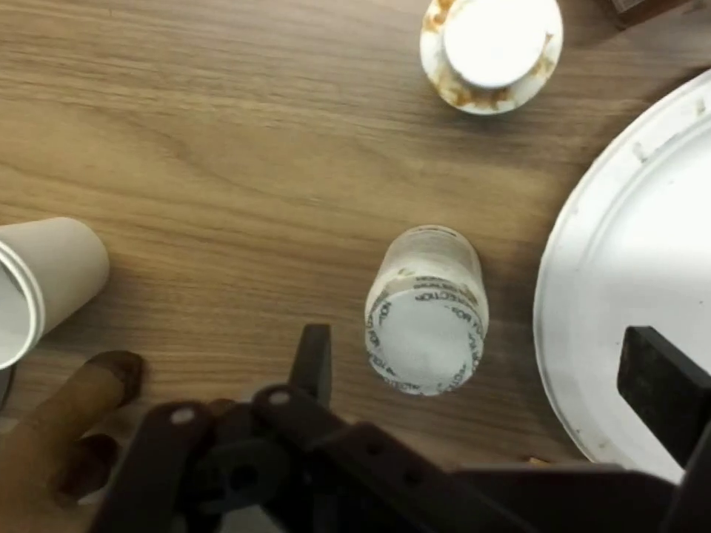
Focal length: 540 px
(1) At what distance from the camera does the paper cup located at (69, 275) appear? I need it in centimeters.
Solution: 25.3cm
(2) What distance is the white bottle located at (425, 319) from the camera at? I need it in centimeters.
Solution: 16.5cm
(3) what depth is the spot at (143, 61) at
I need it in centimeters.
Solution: 25.4cm
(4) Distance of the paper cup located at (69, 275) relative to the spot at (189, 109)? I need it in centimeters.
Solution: 9.4cm
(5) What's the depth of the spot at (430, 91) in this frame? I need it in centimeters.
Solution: 23.5cm
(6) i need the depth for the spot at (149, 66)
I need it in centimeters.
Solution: 25.4cm
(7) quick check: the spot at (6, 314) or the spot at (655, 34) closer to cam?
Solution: the spot at (655, 34)
